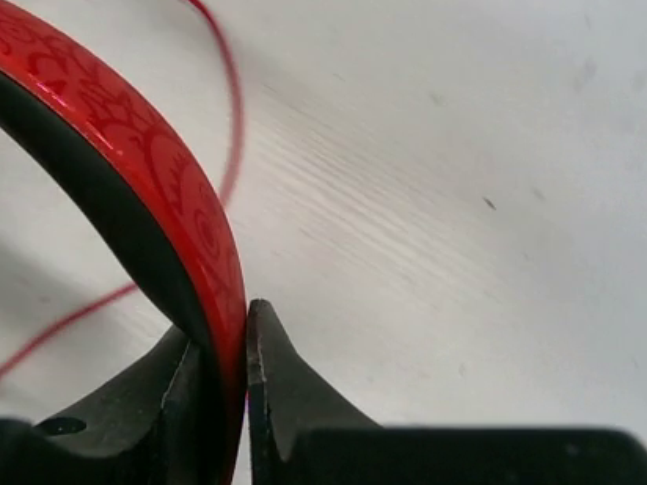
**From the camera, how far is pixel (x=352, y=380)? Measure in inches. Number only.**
11

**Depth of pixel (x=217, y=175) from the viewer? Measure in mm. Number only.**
270

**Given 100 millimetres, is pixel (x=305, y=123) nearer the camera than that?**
Nope

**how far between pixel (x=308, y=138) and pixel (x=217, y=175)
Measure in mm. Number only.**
43

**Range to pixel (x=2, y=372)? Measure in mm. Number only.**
264

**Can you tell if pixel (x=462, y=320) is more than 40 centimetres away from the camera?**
Nope

